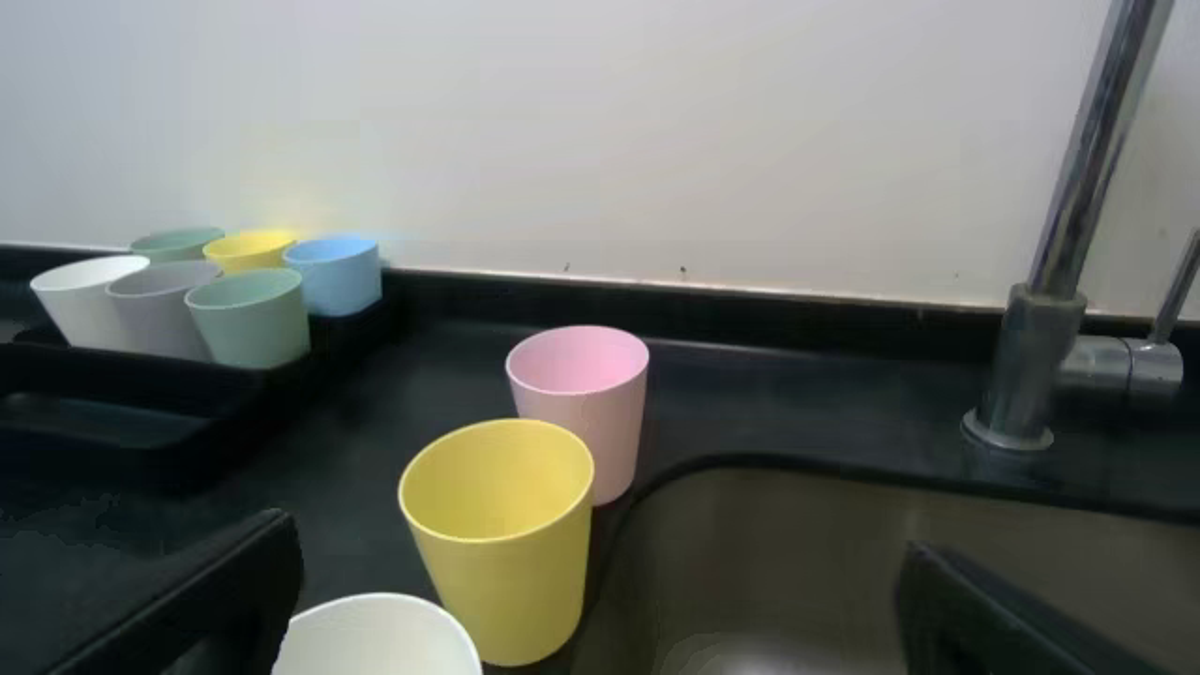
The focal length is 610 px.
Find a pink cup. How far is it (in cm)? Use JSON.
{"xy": [576, 366], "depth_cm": 37.9}
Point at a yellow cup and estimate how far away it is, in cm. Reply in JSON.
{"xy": [497, 480], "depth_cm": 29.2}
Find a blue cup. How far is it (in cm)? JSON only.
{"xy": [334, 261], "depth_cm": 50.2}
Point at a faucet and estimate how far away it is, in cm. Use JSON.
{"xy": [1047, 357], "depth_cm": 36.5}
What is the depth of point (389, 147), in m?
0.538
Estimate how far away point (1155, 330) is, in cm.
37.5
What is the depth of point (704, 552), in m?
0.328
